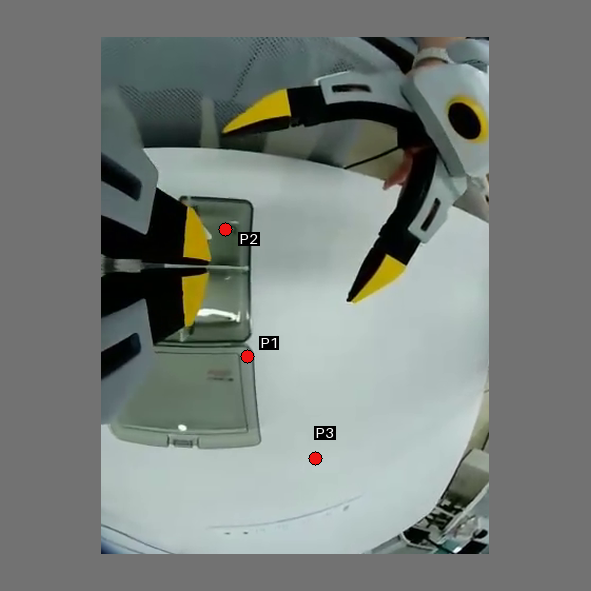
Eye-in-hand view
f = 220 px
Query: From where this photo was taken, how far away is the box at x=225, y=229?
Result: 204 mm
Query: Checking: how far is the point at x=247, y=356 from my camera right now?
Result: 182 mm
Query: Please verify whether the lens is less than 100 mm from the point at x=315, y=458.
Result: Nope
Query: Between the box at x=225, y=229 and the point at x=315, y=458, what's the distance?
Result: 311 mm
